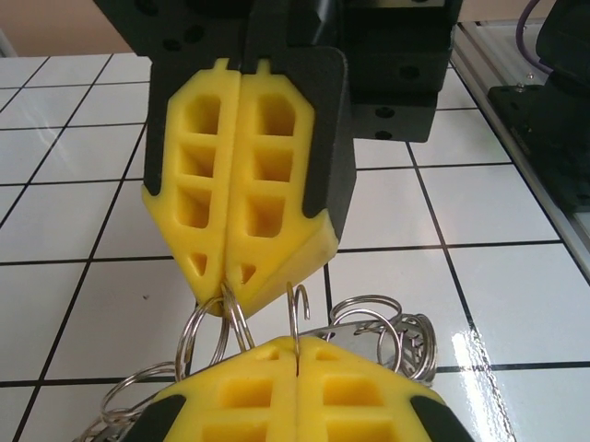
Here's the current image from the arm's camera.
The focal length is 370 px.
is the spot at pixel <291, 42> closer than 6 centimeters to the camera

no

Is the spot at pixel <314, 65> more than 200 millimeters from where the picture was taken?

no

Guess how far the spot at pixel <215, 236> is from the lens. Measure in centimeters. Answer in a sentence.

In camera coordinates, the spot at pixel <215, 236> has a depth of 9.3 centimeters.

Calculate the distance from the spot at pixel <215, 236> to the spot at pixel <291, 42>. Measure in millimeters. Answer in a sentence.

The estimated distance from the spot at pixel <291, 42> to the spot at pixel <215, 236> is 51 millimeters.

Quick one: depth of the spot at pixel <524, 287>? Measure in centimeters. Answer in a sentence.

From where the picture was taken, the spot at pixel <524, 287> is about 27.6 centimeters away.

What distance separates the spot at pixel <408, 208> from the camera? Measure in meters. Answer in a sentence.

The distance from the camera to the spot at pixel <408, 208> is 0.333 meters.

